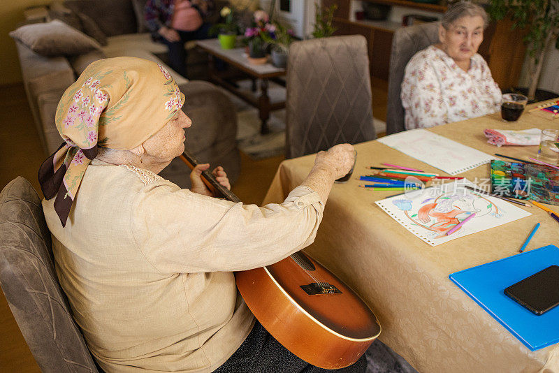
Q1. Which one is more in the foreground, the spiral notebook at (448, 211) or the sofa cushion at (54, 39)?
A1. spiral notebook

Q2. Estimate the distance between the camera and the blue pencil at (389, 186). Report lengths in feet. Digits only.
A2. 4.6

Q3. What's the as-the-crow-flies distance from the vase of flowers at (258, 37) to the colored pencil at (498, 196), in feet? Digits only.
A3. 7.5

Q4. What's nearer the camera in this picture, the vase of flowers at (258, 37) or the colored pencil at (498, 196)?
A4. colored pencil

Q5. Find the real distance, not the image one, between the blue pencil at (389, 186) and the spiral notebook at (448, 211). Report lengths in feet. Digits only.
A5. 0.5

